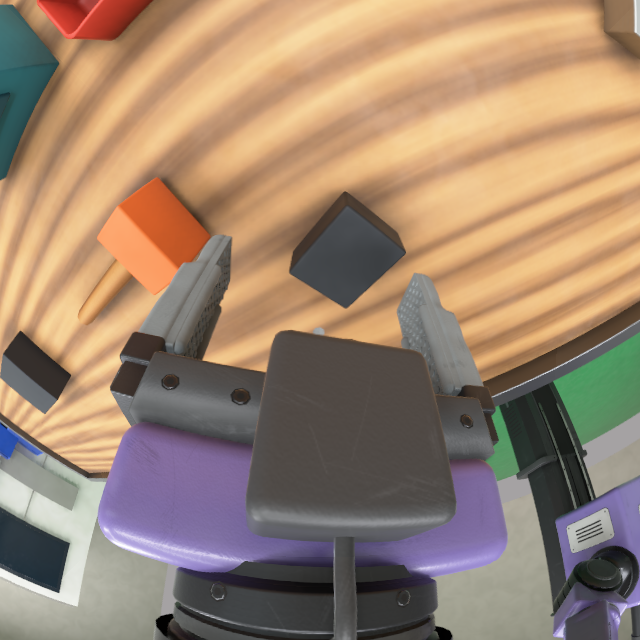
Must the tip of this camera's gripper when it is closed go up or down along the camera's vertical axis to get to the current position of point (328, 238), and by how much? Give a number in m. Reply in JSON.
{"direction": "up", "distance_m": 0.025}

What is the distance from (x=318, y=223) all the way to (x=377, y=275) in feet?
0.170

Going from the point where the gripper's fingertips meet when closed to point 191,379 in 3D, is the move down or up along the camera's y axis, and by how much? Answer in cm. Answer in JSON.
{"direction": "down", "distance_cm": 3.8}

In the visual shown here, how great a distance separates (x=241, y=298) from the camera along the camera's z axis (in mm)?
246

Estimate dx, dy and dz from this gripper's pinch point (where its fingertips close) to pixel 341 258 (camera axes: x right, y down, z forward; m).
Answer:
(0.013, -0.015, 0.028)

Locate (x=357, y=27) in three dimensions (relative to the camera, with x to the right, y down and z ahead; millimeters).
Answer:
(21, -164, 112)

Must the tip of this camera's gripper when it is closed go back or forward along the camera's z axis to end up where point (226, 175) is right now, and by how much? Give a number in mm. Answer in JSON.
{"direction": "forward", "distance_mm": 20}

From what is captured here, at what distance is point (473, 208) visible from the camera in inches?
7.29

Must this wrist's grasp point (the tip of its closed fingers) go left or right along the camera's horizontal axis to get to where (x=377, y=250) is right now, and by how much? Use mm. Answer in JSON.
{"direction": "right", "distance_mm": 35}

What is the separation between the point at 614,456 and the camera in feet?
11.458

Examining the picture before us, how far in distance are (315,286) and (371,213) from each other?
0.061m

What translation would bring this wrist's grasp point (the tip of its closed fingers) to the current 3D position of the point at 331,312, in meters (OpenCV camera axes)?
(0.009, 0.017, 0.097)

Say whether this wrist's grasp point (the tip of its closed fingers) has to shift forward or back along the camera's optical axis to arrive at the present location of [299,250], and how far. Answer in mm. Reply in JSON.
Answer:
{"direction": "forward", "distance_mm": 41}

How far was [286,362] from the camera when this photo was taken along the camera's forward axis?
50 millimetres

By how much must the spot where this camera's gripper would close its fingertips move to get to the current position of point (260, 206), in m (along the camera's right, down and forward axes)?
(-0.041, -0.053, 0.036)

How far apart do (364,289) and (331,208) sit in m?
0.058

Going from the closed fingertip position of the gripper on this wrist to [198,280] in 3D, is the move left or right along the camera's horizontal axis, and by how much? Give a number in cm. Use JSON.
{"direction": "left", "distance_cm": 4.8}

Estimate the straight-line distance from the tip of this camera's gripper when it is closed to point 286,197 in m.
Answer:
0.069

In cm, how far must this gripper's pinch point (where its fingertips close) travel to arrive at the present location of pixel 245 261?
8.9

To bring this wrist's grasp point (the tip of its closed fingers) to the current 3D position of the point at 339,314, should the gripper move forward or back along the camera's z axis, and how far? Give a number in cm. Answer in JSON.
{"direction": "forward", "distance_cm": 9.8}
